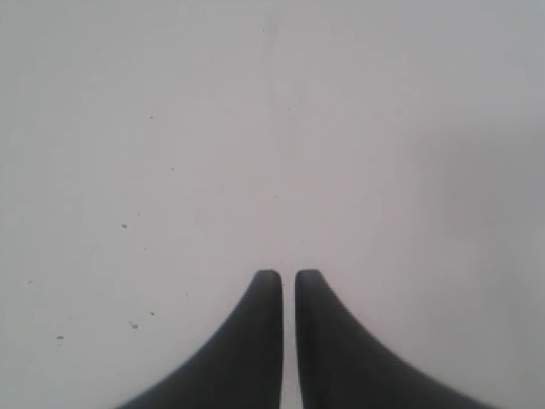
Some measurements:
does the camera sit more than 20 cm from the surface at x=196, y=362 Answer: Nope
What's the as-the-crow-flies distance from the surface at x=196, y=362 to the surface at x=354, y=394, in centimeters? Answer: About 2.5 cm
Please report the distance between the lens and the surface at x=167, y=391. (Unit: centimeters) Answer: About 6.5 cm
